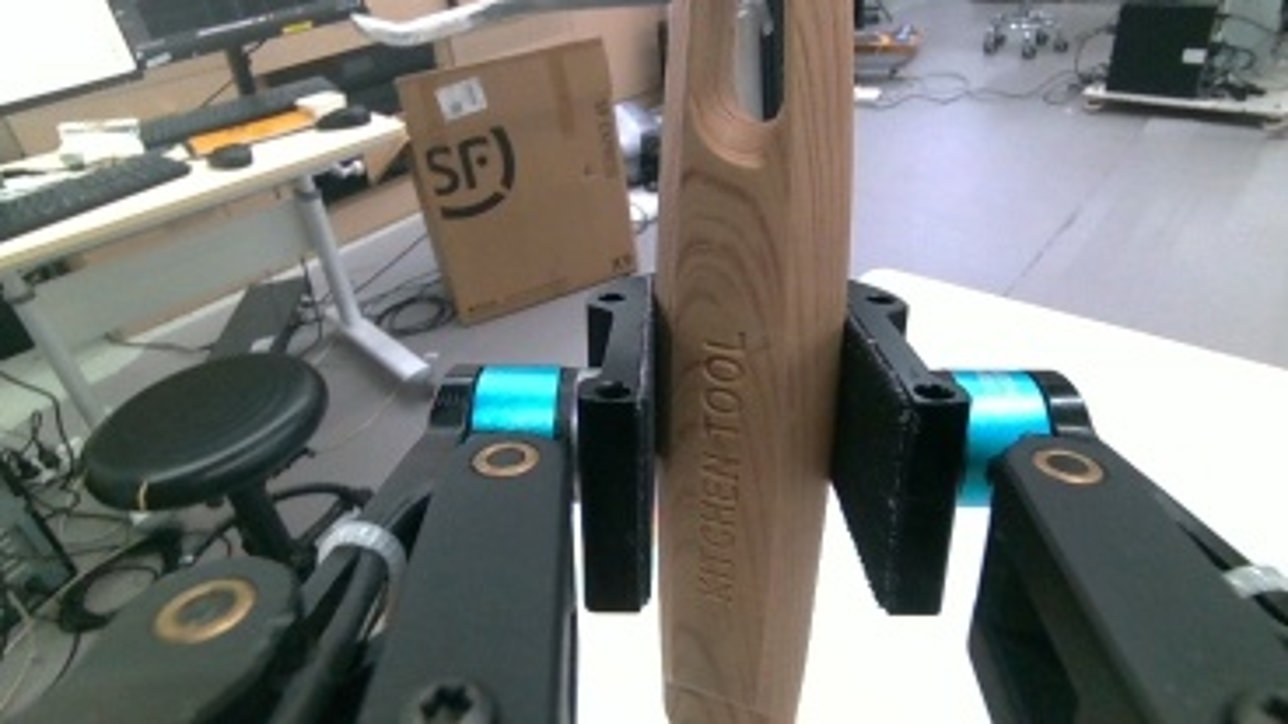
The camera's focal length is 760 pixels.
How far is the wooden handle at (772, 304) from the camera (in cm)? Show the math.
Real span ≈ 2.2 cm
Edge pixels: (659, 304), (845, 304)
Apparent span = 845 - 659 = 186 px
Distance from the camera = focal length · real span / apparent span = 760 · 2.2 / 186 = 9.0 cm
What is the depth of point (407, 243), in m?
2.508
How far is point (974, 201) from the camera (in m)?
2.367
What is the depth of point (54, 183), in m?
1.316
